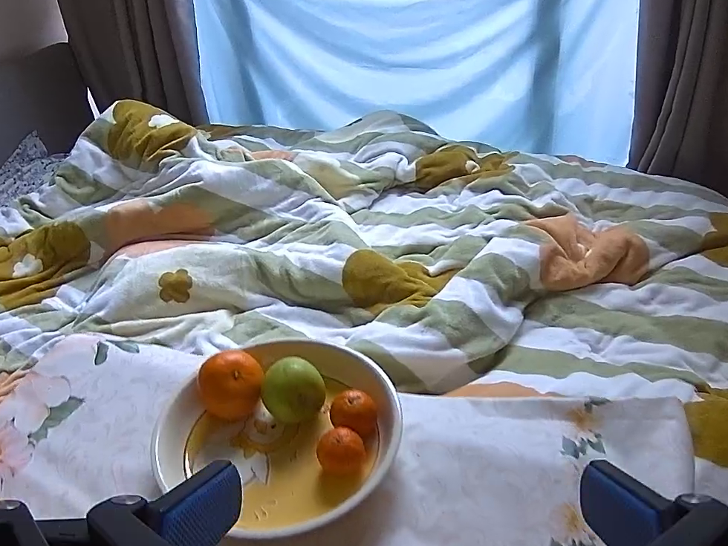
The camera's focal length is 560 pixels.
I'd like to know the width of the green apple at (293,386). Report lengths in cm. 5.1 centimeters
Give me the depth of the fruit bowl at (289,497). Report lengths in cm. 39.0 centimeters
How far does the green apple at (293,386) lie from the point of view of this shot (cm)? 42.0 centimeters
